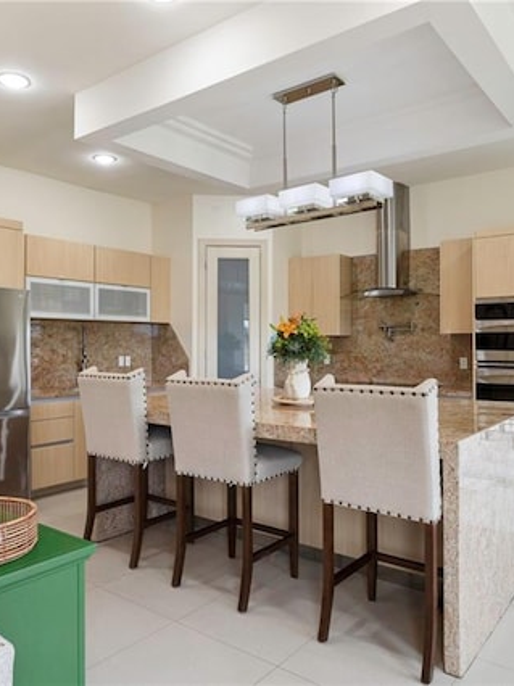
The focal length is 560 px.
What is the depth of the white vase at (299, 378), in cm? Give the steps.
Edges: (297, 361), (297, 401)
True size ≈ 25.0 cm
Size in pixels = 401 - 361 = 40 px
Distance from the camera = focal length * true size / size in pixels = 560 * 25.0 / 40 = 350.0 cm
